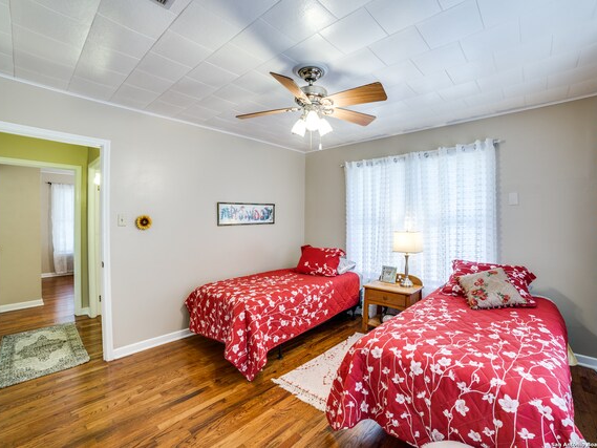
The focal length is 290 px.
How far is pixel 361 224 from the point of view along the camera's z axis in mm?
4076

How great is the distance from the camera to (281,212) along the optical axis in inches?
177

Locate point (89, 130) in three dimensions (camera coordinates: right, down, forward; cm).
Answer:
(-194, -87, 274)

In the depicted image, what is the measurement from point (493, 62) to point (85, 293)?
17.8 ft

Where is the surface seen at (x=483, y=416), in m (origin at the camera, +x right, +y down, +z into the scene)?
(0.84, 0.87, 1.28)

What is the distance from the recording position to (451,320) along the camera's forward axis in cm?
202

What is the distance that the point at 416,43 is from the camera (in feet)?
5.88

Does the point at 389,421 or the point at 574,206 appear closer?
the point at 389,421

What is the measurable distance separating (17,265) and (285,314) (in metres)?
4.43

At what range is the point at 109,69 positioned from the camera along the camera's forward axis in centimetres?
220

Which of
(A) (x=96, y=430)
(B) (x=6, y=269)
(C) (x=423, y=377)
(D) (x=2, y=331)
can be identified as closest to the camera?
(C) (x=423, y=377)

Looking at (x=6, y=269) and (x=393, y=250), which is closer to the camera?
(x=393, y=250)

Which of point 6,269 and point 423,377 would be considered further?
point 6,269

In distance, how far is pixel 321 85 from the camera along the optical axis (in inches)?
92.3

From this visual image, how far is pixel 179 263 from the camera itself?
3358 mm

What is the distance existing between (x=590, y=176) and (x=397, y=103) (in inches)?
72.7

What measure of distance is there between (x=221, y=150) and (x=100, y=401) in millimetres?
2785

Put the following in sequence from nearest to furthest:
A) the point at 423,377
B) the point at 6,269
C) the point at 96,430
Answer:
the point at 423,377 → the point at 96,430 → the point at 6,269

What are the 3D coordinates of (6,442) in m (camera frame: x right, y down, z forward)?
(-1.79, 1.34, 1.82)

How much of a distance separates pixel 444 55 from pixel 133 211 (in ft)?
10.1

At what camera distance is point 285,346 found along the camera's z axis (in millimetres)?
3115

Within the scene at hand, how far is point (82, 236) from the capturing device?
4.24m

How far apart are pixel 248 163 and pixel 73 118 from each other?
75.3 inches
